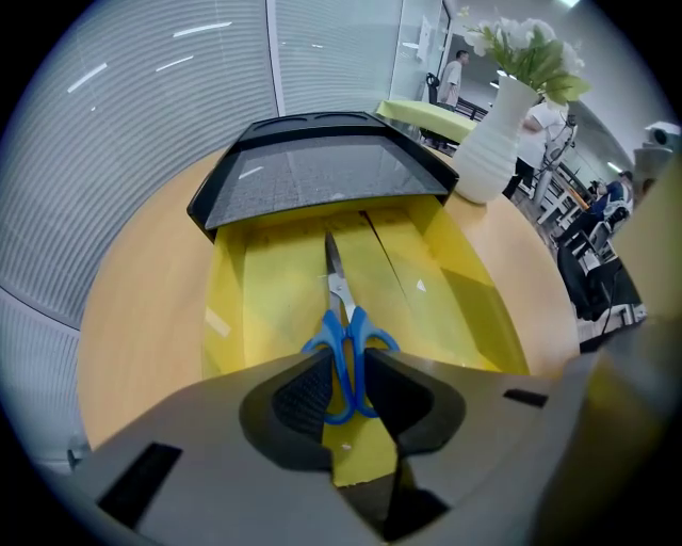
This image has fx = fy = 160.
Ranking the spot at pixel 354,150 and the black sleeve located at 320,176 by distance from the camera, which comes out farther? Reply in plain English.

It's the spot at pixel 354,150.

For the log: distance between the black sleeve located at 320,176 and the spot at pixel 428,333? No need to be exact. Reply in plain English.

Approximately 0.16 metres.

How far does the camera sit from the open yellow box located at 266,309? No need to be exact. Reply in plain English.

Roughly 0.12 metres from the viewpoint.

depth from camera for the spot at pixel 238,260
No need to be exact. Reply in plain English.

Approximately 0.13 metres.

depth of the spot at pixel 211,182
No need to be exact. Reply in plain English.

Approximately 0.10 metres.

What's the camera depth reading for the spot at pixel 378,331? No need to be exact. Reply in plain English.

Somewhere near 0.11 metres.

